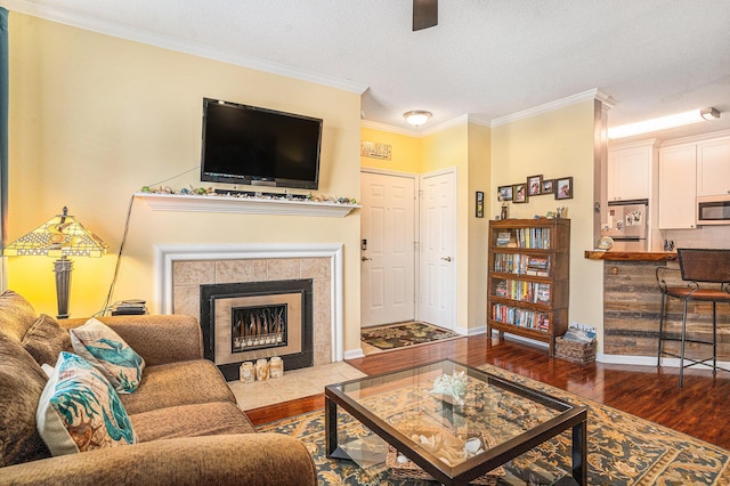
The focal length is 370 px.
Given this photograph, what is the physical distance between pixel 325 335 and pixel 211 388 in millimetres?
1691

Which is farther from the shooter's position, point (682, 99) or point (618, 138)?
point (618, 138)

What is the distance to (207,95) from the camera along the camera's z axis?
2.96 m

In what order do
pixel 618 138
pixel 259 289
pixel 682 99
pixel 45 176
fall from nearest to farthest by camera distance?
1. pixel 45 176
2. pixel 259 289
3. pixel 682 99
4. pixel 618 138

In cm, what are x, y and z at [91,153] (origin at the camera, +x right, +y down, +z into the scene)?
(-189, -62, 259)

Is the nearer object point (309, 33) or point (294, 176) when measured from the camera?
point (309, 33)

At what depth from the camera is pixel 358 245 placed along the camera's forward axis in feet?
12.0

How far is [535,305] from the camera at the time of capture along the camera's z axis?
12.7ft

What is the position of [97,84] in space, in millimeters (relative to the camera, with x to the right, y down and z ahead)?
(-1858, -1098, 2604)

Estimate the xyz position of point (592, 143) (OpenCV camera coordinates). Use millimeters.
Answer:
(2235, -980, 3680)

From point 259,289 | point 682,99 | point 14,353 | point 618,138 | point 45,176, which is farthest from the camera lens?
point 618,138

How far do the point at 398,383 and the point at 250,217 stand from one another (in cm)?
181

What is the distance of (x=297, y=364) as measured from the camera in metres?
3.29

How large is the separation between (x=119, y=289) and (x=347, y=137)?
2.26 m

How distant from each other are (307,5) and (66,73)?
5.53 ft

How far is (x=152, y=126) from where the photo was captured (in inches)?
109

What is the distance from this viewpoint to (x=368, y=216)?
188 inches

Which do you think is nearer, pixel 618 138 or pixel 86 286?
pixel 86 286

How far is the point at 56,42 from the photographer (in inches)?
98.0

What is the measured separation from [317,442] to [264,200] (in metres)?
1.80

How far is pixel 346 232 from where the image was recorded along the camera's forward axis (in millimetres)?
3578

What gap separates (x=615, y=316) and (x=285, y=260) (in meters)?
3.12

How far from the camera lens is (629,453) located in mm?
2002
